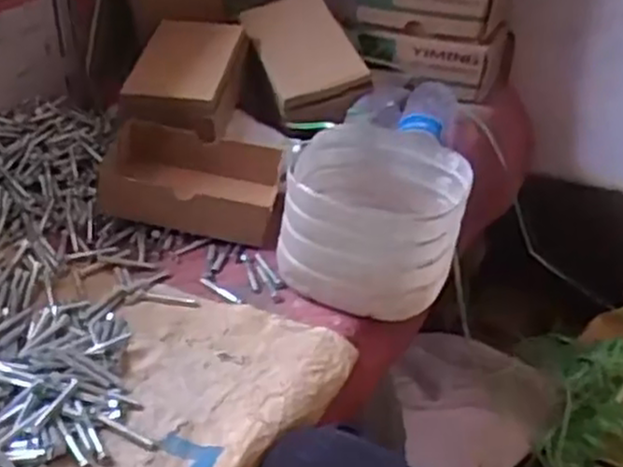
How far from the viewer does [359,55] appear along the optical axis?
3.739 ft

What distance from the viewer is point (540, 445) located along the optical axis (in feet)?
3.440

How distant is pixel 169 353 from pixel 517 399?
0.621m

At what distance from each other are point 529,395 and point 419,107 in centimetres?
43.3

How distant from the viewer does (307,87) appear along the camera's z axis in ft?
3.672

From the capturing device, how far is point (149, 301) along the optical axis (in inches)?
27.84

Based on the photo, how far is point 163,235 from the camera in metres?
0.798

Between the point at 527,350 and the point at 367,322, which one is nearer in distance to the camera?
the point at 367,322

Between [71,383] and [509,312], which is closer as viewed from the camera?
[71,383]

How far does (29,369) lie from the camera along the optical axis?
0.580 metres

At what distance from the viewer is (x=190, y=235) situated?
2.625 ft

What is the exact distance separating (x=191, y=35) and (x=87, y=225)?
34.7 centimetres

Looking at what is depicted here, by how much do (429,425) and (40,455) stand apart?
2.121 ft

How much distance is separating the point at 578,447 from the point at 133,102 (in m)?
0.759

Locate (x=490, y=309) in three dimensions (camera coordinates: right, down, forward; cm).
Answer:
(32.3, 14.2, 141.1)

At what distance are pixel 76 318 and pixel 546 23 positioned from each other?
2.720 feet

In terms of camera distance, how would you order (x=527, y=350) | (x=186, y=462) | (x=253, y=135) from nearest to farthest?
(x=186, y=462)
(x=253, y=135)
(x=527, y=350)

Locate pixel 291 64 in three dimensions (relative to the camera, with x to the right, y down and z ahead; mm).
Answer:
(-32, -244, 1097)

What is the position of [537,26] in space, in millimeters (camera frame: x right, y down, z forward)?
(322, -299, 1156)

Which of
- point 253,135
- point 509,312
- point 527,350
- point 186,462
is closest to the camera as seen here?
point 186,462

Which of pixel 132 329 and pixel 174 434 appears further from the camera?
pixel 132 329

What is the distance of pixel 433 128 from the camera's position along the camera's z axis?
0.931 metres

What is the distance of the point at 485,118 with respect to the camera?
45.43 inches
